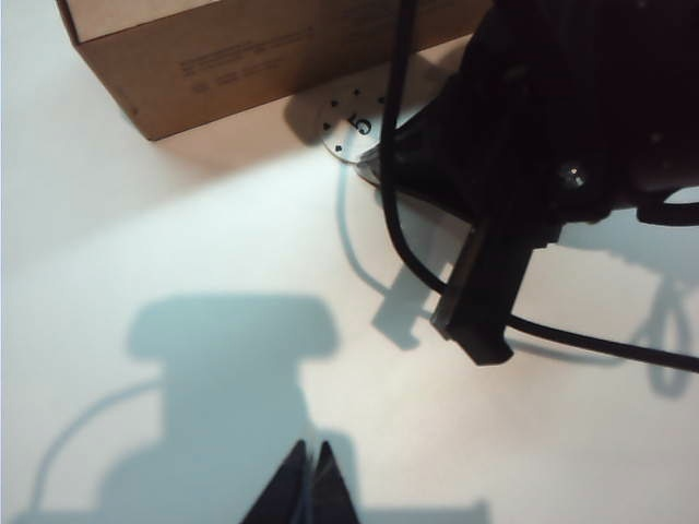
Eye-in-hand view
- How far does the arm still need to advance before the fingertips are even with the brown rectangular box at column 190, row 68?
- Something like 15.1 cm.
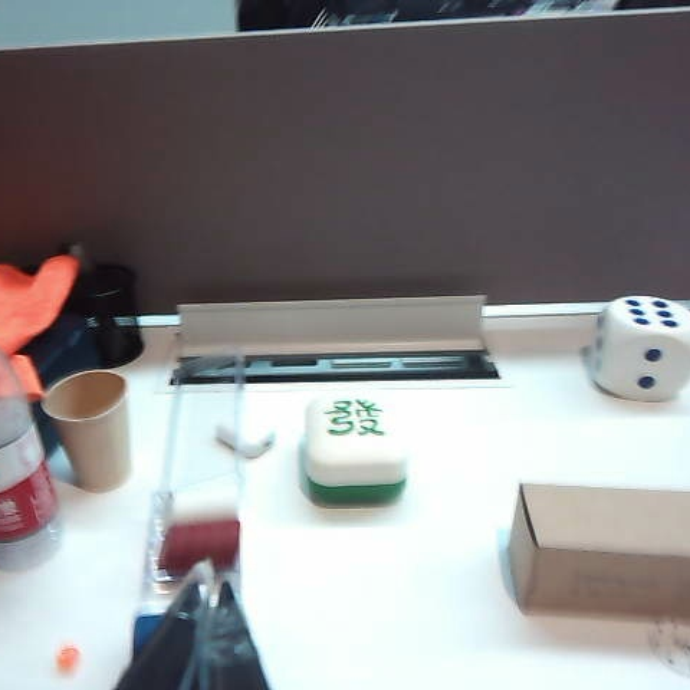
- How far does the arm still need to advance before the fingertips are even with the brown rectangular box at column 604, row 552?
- Something like 24.8 cm.
